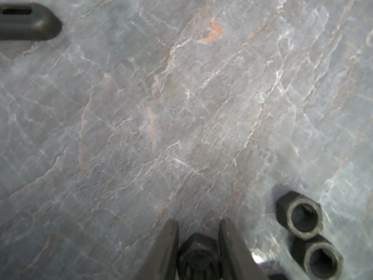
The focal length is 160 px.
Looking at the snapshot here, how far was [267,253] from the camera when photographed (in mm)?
94

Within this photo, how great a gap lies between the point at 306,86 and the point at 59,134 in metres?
0.17

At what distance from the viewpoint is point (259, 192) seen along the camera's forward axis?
0.321 ft

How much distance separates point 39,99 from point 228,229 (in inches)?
5.80

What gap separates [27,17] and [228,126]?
0.491 ft

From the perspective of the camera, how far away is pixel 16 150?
114 millimetres

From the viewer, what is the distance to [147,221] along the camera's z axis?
0.336ft

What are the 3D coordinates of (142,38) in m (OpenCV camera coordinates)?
(-0.031, -0.069, 0.114)

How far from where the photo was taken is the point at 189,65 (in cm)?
11.0

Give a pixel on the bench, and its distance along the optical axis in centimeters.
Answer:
(188, 109), 10.7 centimeters

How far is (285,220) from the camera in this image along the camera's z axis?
0.09 meters

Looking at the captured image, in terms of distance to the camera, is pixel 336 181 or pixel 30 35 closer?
pixel 336 181

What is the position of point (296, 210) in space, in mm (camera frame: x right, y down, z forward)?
(68, 40, 93)

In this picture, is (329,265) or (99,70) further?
(99,70)

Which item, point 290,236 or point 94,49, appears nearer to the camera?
point 290,236

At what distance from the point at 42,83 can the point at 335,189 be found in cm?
20.9

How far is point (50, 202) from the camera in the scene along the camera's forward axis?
4.29 inches

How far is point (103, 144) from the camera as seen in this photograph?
0.11 metres
